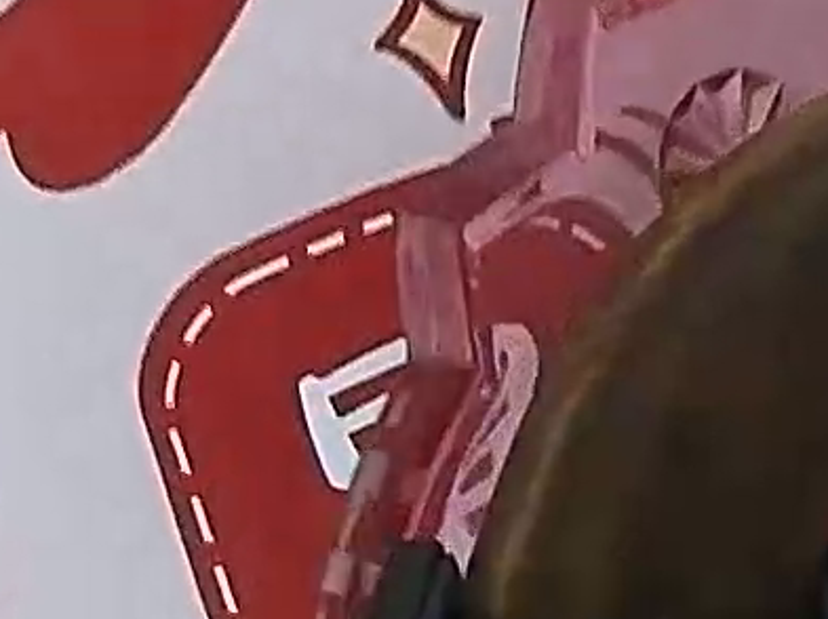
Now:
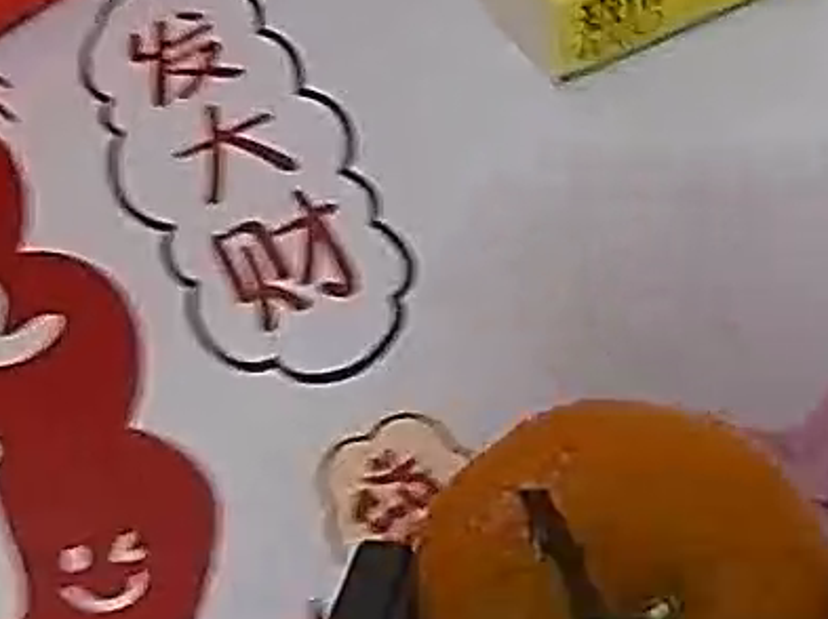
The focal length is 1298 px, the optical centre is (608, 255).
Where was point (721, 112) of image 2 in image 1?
out of view
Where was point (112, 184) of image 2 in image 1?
out of view
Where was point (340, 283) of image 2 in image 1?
out of view
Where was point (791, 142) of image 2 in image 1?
out of view
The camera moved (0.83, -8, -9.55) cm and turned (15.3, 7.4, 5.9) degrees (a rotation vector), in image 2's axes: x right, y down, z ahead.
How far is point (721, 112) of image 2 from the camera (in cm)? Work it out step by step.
In image 1: out of view, so can't triangulate
Estimated depth: about 47.1 cm
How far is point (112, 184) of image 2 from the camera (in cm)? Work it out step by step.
In image 1: out of view, so can't triangulate
Estimated depth: about 44.6 cm
